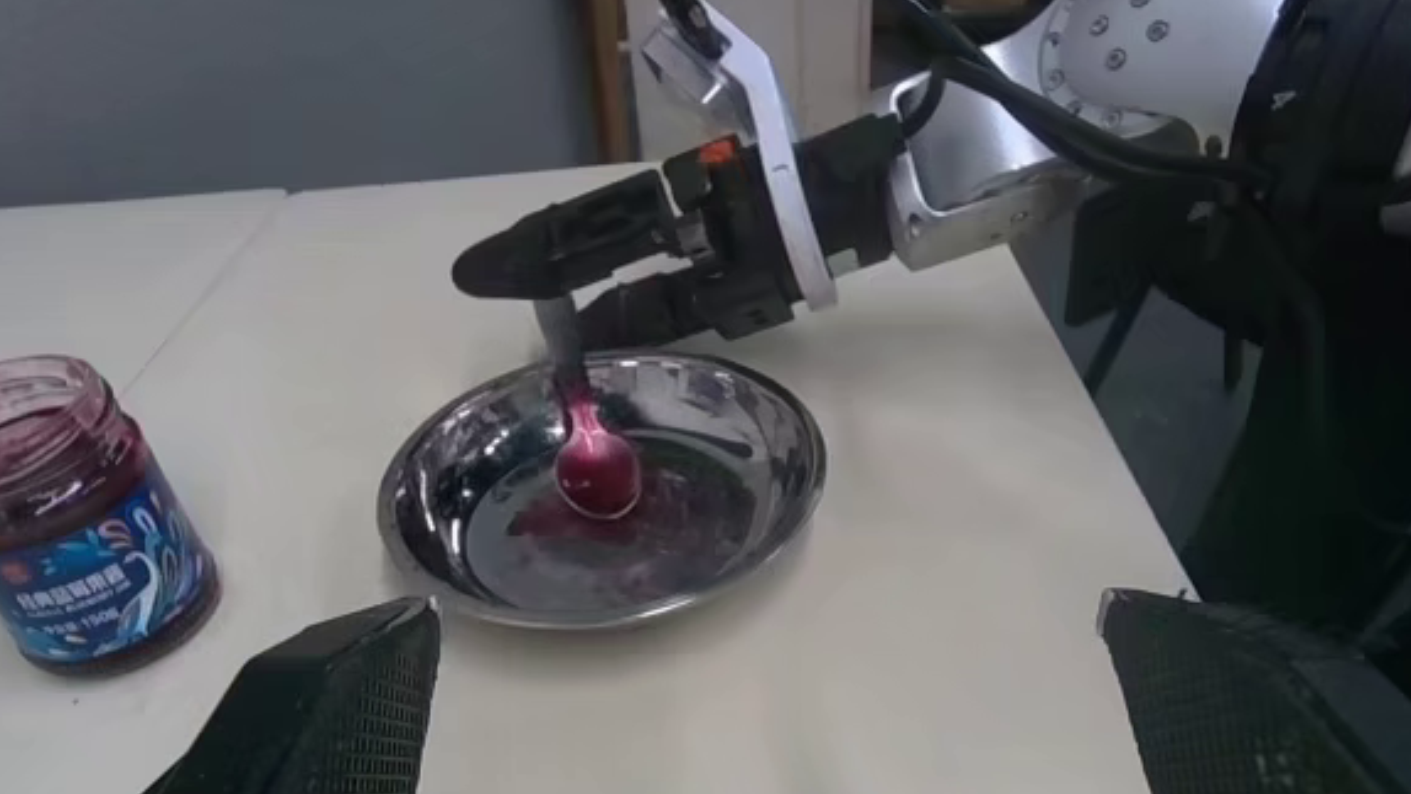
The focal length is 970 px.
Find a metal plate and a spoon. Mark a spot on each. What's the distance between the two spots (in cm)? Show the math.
Metal plate: pixel (475, 517), depth ≈ 31.8 cm
Spoon: pixel (593, 463), depth ≈ 32.3 cm
Difference across the image ≈ 4.2 cm
Depth difference = 32.3 − 31.8 = 0.5 cm
Distance = √(difference across the image² + depth difference²) = √(4.2² + 0.5²) = 4.2 cm
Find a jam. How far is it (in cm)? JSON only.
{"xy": [38, 485], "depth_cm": 24.6}
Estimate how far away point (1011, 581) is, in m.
0.287
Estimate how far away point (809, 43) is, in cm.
87.1
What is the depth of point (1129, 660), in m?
0.100
